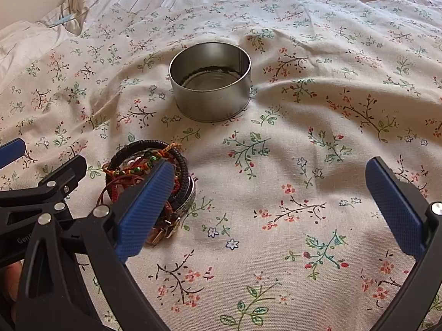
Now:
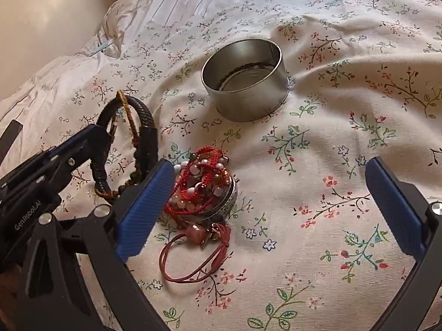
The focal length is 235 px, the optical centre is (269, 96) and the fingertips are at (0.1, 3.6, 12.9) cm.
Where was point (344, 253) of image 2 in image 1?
[306, 255]
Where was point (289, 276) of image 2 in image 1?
[257, 274]
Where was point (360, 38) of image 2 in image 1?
[325, 61]
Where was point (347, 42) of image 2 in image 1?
[313, 63]
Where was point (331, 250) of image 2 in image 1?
[294, 251]
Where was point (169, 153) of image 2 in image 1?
[125, 143]
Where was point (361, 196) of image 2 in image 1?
[317, 205]
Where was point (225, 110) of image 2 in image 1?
[186, 108]
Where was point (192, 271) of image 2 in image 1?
[150, 268]
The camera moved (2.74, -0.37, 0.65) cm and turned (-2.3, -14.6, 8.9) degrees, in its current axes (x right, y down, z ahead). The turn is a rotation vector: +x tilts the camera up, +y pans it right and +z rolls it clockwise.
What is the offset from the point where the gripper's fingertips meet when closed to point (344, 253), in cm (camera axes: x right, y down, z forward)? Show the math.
Same point in image 1: (306, 255)
Lens distortion: too large to triangulate
Estimated depth ≈ 12.0 cm
Right of the camera ≈ 4.8 cm
Down from the camera ≈ 10.1 cm
Offset = (right, down, depth) − fingertips = (4.8, 10.1, 12.0) − (0.1, 3.6, 12.9) = (4.7, 6.5, -0.9) cm
Would closing now pinch that exact spot? no
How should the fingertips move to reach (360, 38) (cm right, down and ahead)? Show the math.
Same point in image 1: (325, 61)
Lens distortion: too large to triangulate
Estimated depth ≈ 26.5 cm
Right of the camera ≈ 11.0 cm
Down from the camera ≈ -7.1 cm
Offset = (right, down, depth) − fingertips = (11.0, -7.1, 26.5) − (0.1, 3.6, 12.9) = (10.9, -10.7, 13.6) cm
Would closing now pinch that exact spot? no
